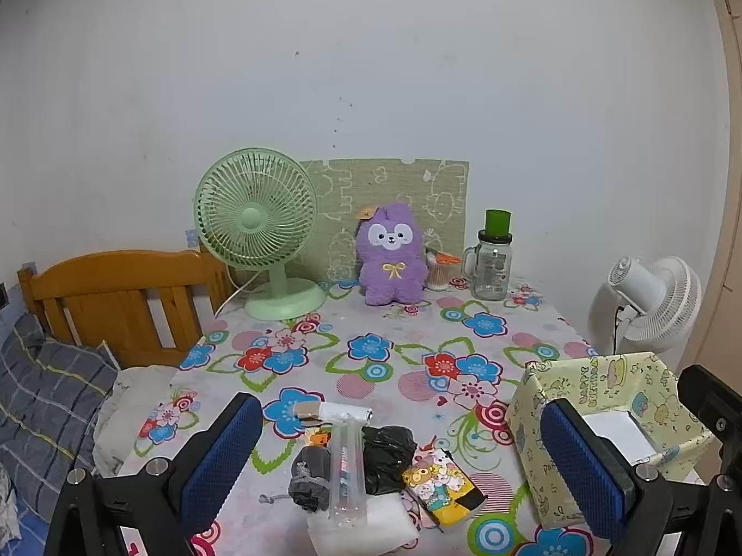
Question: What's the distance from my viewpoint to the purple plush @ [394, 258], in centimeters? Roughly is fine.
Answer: It's roughly 66 centimeters from the lens.

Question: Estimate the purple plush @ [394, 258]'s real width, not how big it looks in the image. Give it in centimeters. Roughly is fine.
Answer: I'd put it at 14 centimeters.

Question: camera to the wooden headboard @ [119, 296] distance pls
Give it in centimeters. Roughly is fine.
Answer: Roughly 70 centimeters.

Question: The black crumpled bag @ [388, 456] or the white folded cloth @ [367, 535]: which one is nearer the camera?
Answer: The white folded cloth, it seems.

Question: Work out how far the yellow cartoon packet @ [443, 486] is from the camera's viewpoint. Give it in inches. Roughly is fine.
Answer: 11 inches from the camera.

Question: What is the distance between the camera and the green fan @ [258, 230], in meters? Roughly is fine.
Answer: It's about 0.50 meters away.

